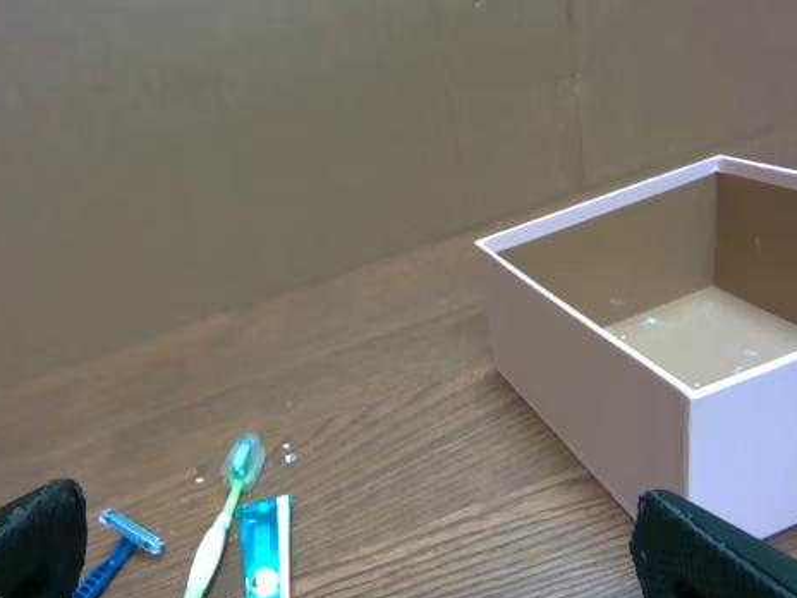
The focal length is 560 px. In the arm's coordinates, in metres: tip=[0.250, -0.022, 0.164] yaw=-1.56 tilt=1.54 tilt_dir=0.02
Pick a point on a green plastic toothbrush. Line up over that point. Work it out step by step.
Green plastic toothbrush: pixel (243, 466)
Going straight down, the gripper lands: below the picture
Offset right in the picture ≈ -0.126 m
Offset up in the picture ≈ 0.210 m
Picture right, in the arm's axes = (cos(yaw), sin(yaw)) = (cos(-1.56), sin(-1.56)) = (0.011, -1.000)
Picture up, in the arm's axes = (-sin(yaw), cos(yaw)) = (1.000, 0.011)
Move = offset right * picture right + offset up * picture up = -0.126 * (0.011, -1.000) + 0.210 * (1.000, 0.011) = (0.209, 0.128) m
New position = tip + move = (0.250, -0.022) + (0.209, 0.128) = (0.459, 0.106) m
Length of the move = sqrt(0.209^2 + 0.128^2) = 0.245 m
Lined up before the move (within 0.02 m)? 0.245 >= 0.02, so no
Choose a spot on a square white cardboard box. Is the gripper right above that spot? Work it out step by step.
Square white cardboard box: pixel (699, 299)
Going straight down, the gripper lands: below the picture
Offset right in the picture ≈ 0.212 m
Offset up in the picture ≈ 0.297 m
Picture right, in the arm's axes = (cos(yaw), sin(yaw)) = (cos(-1.56), sin(-1.56)) = (0.011, -1.000)
Picture up, in the arm's axes = (-sin(yaw), cos(yaw)) = (1.000, 0.011)
Move = offset right * picture right + offset up * picture up = 0.212 * (0.011, -1.000) + 0.297 * (1.000, 0.011) = (0.299, -0.209) m
New position = tip + move = (0.250, -0.022) + (0.299, -0.209) = (0.549, -0.231) m
Length of the move = sqrt(0.299^2 + (-0.209)^2) = 0.365 m
Lined up (within 0.02 m)? 0.365 >= 0.02, so no
